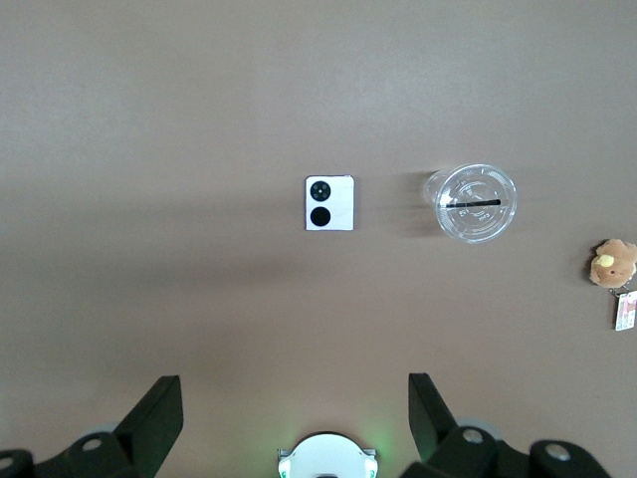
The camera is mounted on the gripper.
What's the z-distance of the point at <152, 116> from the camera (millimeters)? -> Depth: 582 mm.
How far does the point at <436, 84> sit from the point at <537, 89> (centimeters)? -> That's roughly 15.0 cm.
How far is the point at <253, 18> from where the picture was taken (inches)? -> 21.5 in, roughly.
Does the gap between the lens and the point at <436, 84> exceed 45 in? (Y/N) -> N
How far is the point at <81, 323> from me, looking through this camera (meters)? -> It's 0.674 m away.
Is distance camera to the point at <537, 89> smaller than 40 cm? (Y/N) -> N
